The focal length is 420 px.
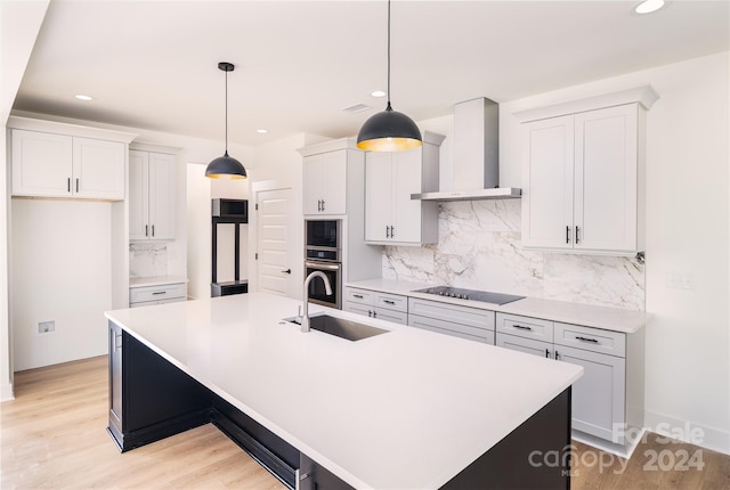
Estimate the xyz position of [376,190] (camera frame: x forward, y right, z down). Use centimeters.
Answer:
(454, 13, -59)

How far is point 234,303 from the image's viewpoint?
10.3 ft

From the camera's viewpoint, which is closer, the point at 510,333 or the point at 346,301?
the point at 510,333

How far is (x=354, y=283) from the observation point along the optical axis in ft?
14.7

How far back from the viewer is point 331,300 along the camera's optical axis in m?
4.64

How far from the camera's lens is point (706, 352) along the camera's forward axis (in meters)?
2.84

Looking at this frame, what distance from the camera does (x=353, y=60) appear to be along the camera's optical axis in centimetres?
287

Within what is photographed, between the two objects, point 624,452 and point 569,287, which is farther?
point 569,287

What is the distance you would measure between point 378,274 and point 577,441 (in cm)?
257

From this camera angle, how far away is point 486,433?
1.21 m

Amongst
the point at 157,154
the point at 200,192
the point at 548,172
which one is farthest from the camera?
the point at 200,192

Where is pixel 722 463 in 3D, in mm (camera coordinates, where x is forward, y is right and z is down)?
(2637, 2270, 1386)

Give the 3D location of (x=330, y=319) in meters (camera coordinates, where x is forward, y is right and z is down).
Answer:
(2.70, -0.23, 0.49)

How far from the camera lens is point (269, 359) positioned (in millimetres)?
1852

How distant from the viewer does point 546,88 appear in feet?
11.2

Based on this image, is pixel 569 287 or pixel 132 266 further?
pixel 132 266

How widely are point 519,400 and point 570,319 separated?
5.41 feet

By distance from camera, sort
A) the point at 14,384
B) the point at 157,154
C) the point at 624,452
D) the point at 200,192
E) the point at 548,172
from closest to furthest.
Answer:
the point at 624,452
the point at 548,172
the point at 14,384
the point at 157,154
the point at 200,192

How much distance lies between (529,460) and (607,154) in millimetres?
2269

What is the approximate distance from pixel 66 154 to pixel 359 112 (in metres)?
2.84

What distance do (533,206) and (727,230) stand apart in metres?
1.21

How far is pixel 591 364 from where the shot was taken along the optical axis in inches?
108

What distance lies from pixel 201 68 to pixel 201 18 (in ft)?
2.58
